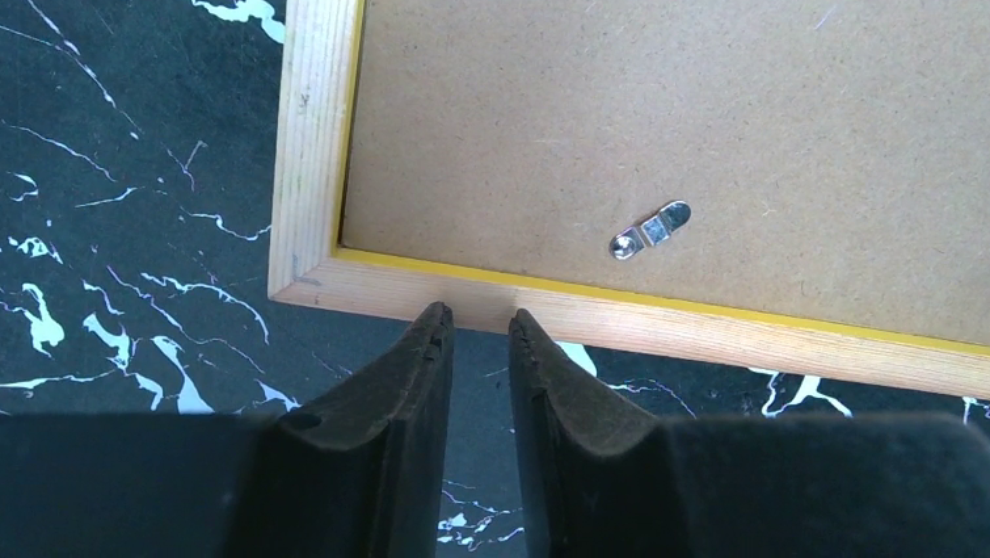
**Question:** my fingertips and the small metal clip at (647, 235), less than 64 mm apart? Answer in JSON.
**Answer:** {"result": true}

